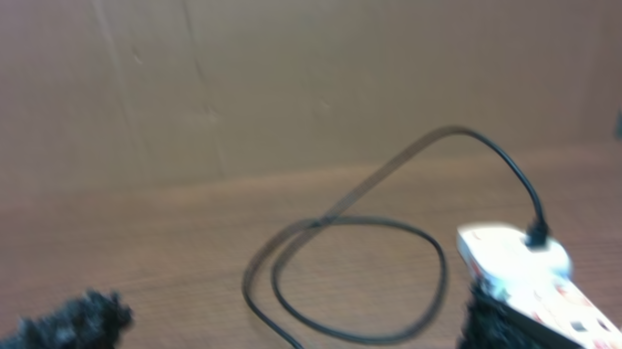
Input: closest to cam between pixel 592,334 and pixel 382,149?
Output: pixel 592,334
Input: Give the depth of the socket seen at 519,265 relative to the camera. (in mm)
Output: 282 millimeters
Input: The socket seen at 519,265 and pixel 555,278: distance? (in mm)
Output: 29 millimeters
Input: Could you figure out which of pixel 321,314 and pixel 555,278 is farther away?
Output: pixel 321,314
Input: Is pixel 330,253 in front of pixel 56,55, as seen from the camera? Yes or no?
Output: yes
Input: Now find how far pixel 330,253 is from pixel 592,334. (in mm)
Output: 233 millimeters
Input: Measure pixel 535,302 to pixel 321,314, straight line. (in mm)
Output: 172 millimeters
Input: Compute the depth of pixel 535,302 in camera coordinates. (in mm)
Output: 278 millimeters
